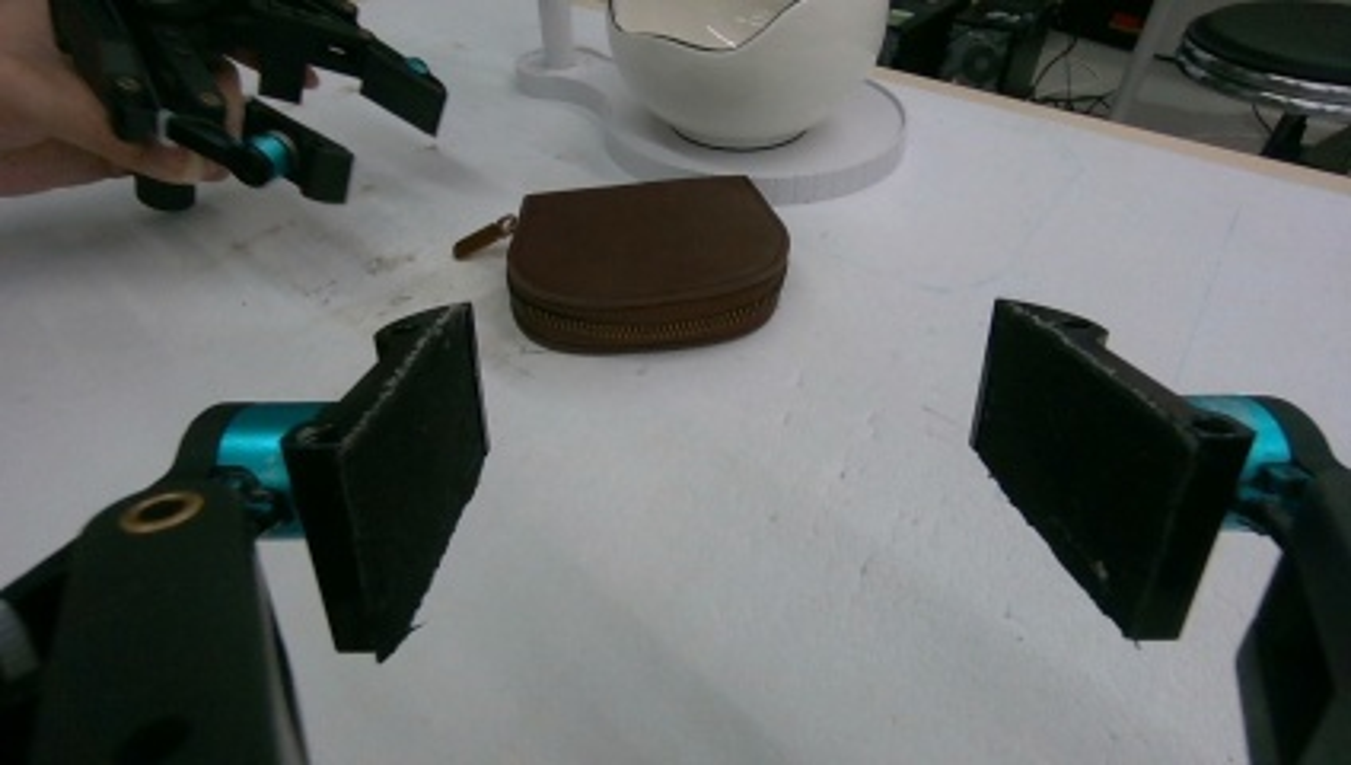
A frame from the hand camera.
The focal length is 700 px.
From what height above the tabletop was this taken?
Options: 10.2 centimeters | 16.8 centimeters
16.8 centimeters

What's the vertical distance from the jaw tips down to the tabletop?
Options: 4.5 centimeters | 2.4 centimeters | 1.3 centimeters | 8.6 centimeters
8.6 centimeters

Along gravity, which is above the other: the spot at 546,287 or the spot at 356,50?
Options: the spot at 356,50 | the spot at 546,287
the spot at 356,50

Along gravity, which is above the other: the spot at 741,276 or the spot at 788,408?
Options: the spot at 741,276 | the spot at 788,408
the spot at 741,276

